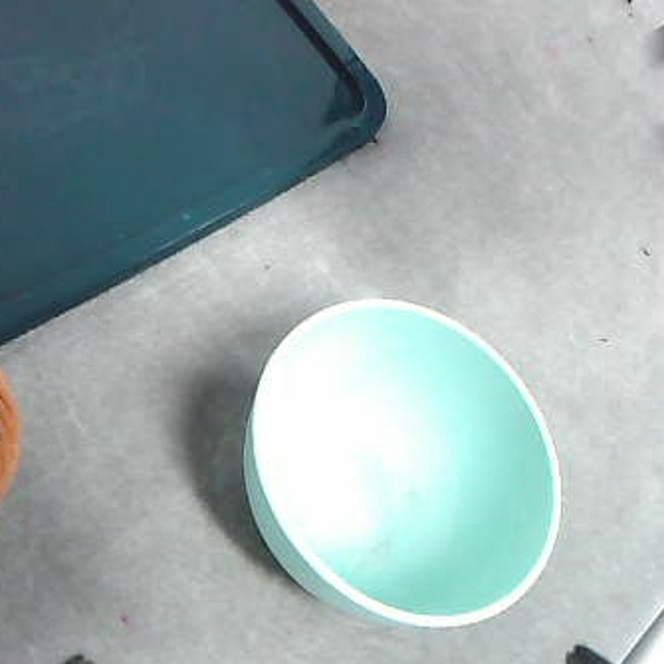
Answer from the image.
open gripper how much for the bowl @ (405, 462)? 0.120 m
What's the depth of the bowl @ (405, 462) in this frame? 0.376 m
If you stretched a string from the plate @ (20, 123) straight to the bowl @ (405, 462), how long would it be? 0.202 m
